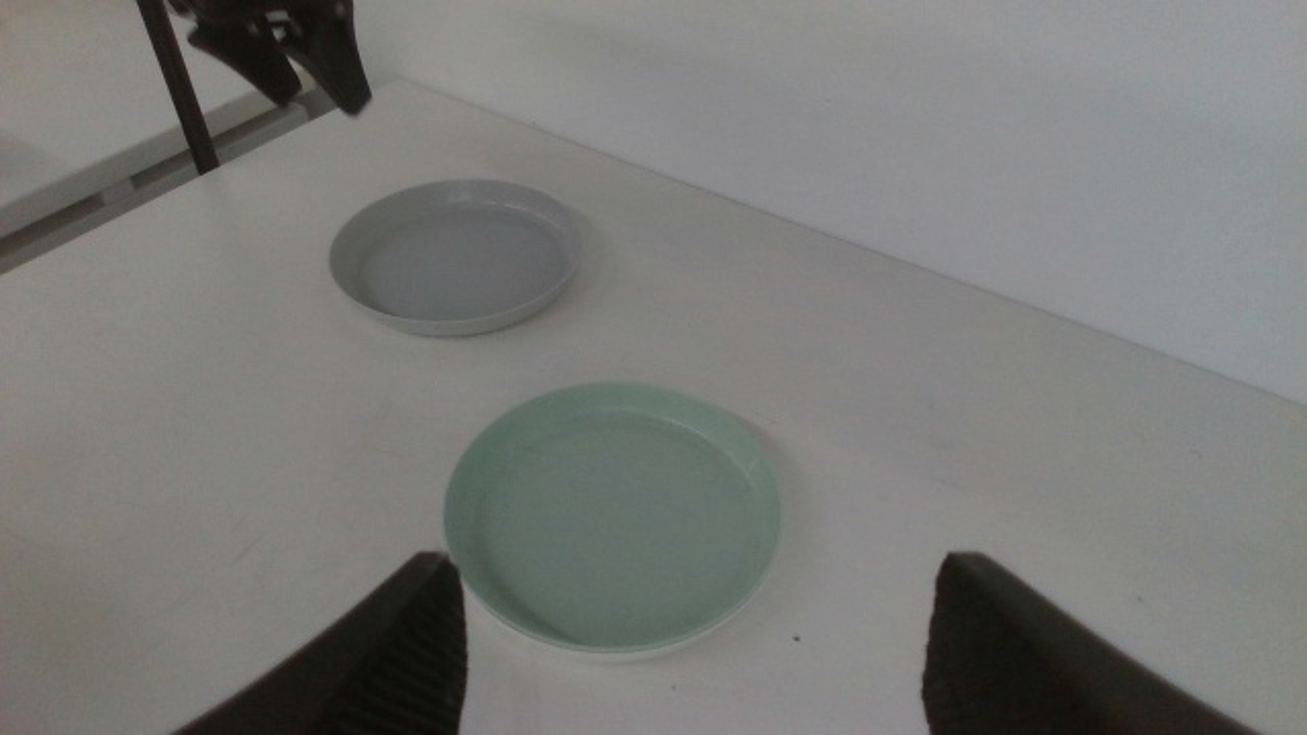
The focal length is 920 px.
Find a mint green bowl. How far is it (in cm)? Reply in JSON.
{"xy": [615, 503], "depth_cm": 52.9}
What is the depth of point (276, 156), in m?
0.83
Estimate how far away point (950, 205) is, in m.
0.67
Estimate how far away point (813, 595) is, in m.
0.49
